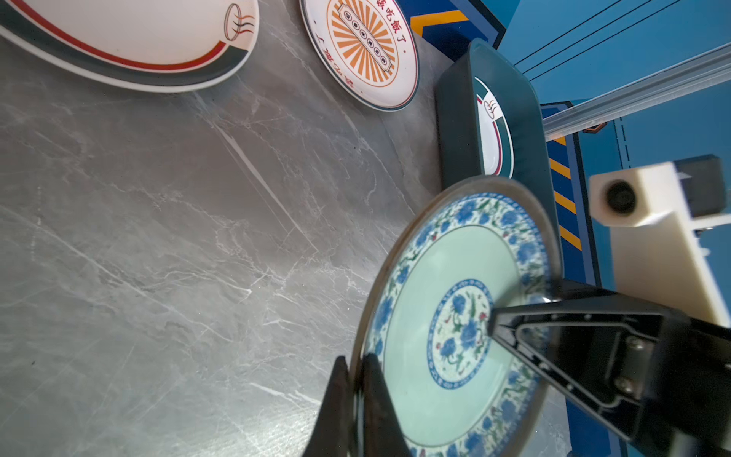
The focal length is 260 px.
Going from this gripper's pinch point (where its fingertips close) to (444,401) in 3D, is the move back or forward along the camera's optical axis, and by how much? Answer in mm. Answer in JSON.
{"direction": "forward", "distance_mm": 40}

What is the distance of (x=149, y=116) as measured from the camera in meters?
0.187

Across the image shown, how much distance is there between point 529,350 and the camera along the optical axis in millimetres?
145

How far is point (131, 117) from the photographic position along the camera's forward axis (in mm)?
181

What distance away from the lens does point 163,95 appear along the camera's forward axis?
194 mm

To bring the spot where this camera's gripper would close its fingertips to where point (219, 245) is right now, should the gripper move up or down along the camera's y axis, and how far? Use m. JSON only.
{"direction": "up", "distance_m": 0.035}

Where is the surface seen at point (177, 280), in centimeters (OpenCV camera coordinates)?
(-12.8, 3.8, 18.4)

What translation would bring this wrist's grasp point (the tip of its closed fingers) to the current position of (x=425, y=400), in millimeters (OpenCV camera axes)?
(35, 30, 31)

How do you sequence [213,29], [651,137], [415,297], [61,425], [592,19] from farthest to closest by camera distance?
[651,137]
[592,19]
[213,29]
[61,425]
[415,297]

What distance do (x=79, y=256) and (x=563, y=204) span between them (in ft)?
2.778

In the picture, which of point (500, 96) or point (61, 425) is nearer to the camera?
point (61, 425)

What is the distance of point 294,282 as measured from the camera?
0.234m

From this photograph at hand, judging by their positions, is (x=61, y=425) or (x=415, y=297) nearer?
(x=415, y=297)

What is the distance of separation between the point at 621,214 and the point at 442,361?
14.1cm

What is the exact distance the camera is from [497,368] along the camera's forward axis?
158 millimetres

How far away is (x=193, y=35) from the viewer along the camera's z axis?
20.6 cm

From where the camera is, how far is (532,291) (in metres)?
0.164

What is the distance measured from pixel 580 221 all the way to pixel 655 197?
23.71 inches

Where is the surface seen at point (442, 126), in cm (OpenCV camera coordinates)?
(13.0, -13.8, 38.6)

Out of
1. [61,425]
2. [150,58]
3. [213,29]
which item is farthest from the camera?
[213,29]

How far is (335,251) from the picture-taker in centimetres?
26.4

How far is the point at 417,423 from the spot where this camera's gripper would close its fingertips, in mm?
55

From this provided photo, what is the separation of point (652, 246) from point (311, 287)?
23.6 cm

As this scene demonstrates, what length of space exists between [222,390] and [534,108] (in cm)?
61.2

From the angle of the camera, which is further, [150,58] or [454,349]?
[150,58]

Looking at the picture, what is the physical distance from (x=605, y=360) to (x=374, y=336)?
0.454 feet

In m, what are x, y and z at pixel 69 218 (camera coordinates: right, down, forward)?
(-0.175, -0.003, 0.156)
